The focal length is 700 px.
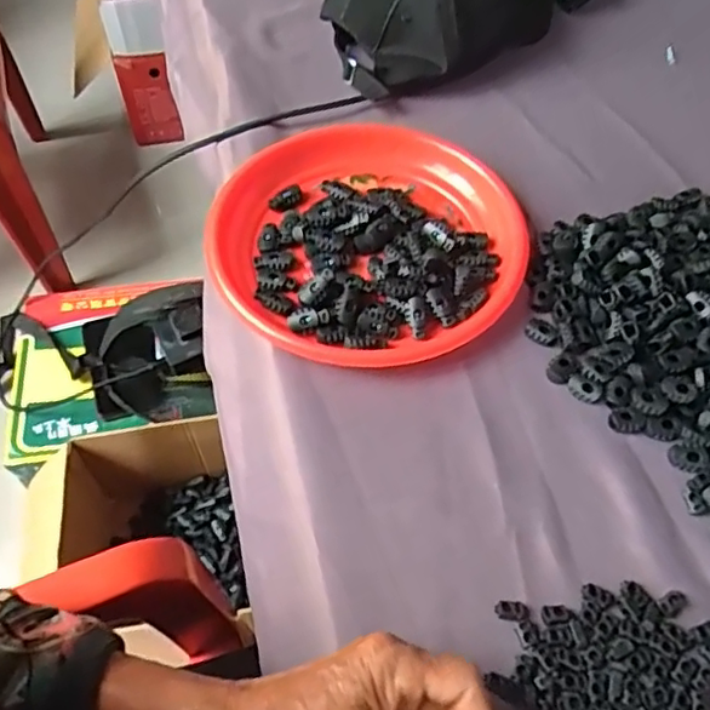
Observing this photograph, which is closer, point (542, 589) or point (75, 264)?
point (542, 589)

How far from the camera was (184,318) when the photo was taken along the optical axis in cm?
90.8

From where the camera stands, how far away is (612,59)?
2.145 ft

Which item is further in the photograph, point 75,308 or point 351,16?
point 75,308

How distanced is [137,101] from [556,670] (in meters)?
1.254

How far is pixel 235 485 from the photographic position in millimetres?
480

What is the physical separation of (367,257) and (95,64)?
1.048 metres

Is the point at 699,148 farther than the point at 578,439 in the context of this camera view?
Yes

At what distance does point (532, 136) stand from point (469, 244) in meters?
0.152

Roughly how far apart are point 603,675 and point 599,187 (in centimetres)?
38.9

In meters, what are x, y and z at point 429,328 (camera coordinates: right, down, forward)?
(0.051, -0.018, 0.480)

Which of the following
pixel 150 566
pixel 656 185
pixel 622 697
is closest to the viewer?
pixel 622 697

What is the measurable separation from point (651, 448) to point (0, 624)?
1.223ft

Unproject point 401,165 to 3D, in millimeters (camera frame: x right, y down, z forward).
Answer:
(37, -152, 563)

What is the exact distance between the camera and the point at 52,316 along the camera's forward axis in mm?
1054

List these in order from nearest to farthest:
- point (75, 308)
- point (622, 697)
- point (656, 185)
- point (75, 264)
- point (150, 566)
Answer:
point (622, 697)
point (150, 566)
point (656, 185)
point (75, 308)
point (75, 264)

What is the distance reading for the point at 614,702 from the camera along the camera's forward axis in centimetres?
35.9

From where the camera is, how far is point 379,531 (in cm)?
41.2

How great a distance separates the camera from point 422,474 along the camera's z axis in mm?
427

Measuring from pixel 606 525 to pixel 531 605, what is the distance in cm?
6.8

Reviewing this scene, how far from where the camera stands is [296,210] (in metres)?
0.546

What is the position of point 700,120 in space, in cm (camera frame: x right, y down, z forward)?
(32.0, -21.7, 64.8)

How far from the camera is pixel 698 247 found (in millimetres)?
505
